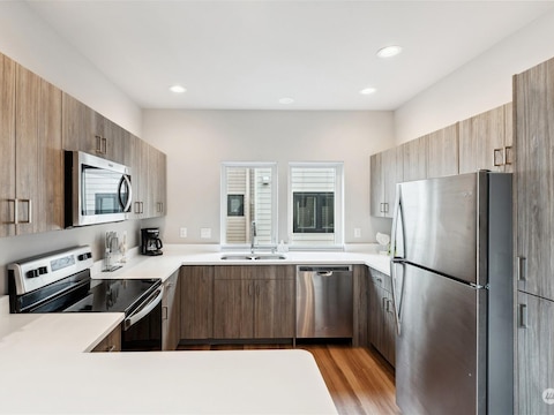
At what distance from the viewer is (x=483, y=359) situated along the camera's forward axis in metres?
1.64

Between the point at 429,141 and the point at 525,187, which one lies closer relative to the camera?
the point at 525,187

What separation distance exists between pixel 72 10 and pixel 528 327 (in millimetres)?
2844

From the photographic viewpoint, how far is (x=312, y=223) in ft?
13.7

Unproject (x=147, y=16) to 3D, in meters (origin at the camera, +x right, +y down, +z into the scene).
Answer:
(-0.79, -1.16, 1.94)

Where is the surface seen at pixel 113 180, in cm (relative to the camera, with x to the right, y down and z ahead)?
(-110, -18, 213)

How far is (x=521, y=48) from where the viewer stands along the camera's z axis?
2.27 metres

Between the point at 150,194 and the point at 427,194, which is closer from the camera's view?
the point at 427,194

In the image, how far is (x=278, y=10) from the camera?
76.4 inches

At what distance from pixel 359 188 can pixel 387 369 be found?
199 cm

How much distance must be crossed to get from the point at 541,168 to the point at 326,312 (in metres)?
2.39

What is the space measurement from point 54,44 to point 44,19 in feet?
0.52

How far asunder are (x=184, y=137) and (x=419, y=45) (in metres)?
2.58

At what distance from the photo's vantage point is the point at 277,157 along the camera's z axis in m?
3.99

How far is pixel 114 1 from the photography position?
1.79 m

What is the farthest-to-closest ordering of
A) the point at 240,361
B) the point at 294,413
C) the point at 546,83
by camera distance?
the point at 546,83 → the point at 240,361 → the point at 294,413

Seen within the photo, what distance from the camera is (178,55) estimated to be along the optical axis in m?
2.46

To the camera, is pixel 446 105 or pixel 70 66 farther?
pixel 446 105

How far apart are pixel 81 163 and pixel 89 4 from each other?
3.05 feet

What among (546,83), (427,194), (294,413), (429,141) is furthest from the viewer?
(429,141)

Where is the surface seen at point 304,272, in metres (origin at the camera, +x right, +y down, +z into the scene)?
(0.26, 0.67, 3.39)

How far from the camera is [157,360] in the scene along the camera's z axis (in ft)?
3.73

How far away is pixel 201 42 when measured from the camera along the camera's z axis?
226 cm
